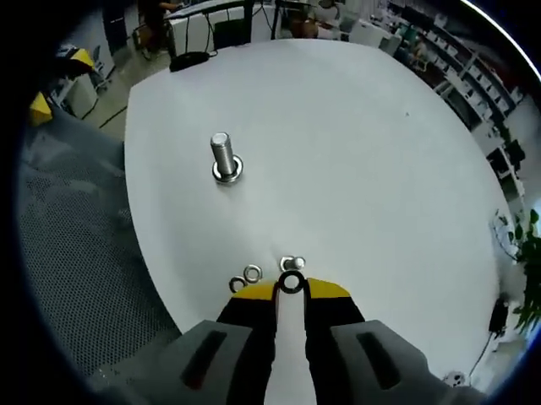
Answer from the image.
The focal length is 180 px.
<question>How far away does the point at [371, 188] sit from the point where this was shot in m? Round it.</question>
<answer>Approx. 0.23 m</answer>
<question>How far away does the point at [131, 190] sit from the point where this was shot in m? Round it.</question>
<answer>Approx. 0.19 m</answer>
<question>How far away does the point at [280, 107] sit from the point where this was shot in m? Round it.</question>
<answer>Approx. 0.27 m</answer>
